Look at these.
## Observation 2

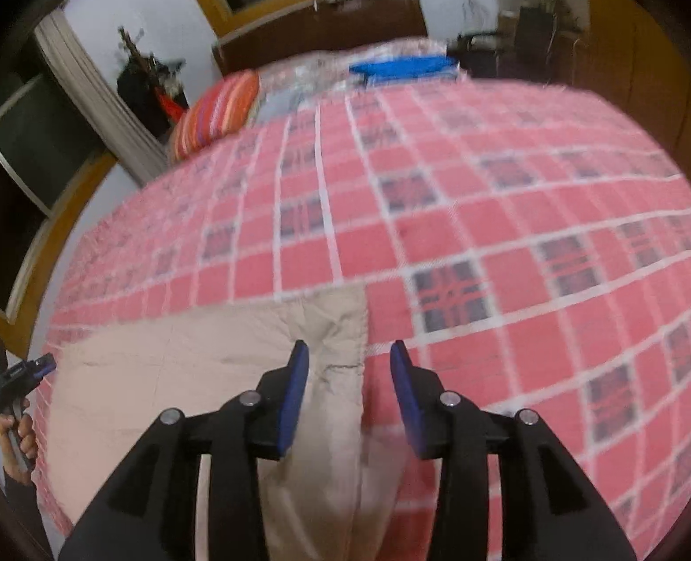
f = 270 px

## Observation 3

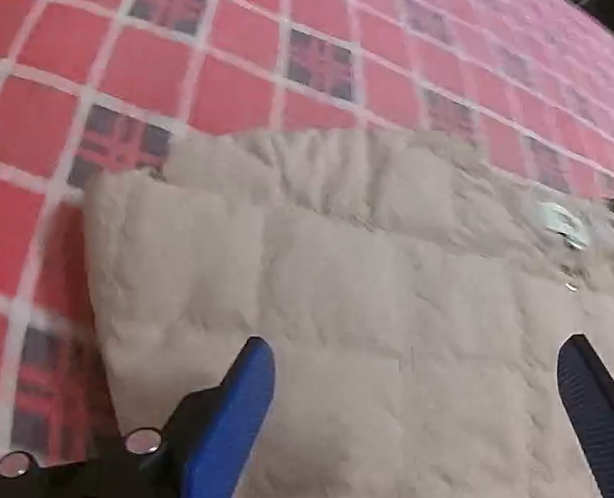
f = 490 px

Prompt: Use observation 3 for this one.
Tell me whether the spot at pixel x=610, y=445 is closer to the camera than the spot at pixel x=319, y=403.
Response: yes

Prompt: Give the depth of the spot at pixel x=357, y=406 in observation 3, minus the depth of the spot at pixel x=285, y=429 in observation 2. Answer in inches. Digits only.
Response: 4.3

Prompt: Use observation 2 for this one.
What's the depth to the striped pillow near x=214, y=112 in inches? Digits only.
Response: 39.8

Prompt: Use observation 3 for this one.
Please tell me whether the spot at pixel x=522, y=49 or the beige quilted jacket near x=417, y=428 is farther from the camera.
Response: spot at pixel x=522, y=49

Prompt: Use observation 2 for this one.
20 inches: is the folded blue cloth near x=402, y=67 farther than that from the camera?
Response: yes

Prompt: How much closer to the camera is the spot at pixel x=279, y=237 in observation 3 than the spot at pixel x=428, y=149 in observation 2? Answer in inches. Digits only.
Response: 1.4

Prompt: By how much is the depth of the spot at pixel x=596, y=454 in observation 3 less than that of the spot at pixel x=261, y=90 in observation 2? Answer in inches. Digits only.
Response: 47.9

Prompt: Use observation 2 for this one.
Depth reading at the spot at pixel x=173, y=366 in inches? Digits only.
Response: 7.3

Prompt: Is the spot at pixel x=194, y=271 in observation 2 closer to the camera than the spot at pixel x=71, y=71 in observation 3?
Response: no

